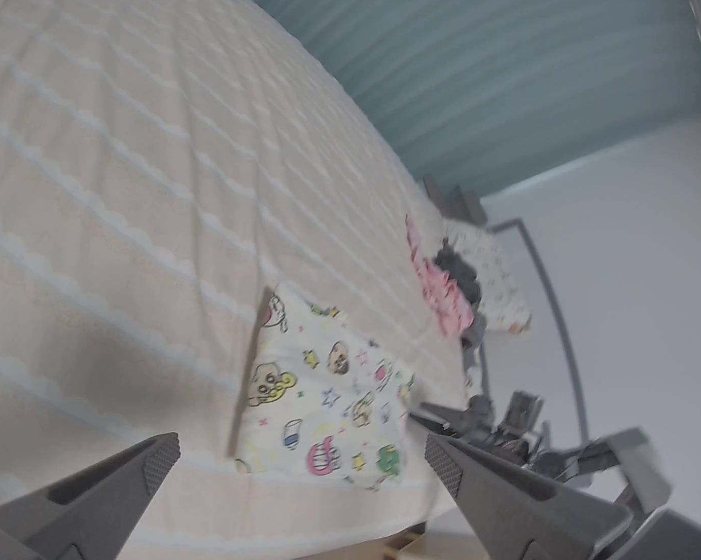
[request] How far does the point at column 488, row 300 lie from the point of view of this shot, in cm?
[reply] 121.9 cm
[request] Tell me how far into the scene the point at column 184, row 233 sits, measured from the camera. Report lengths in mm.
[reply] 239 mm
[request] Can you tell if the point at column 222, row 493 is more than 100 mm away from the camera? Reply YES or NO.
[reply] YES
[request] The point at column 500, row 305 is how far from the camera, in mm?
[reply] 1210 mm
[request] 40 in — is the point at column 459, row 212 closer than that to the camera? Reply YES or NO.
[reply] NO
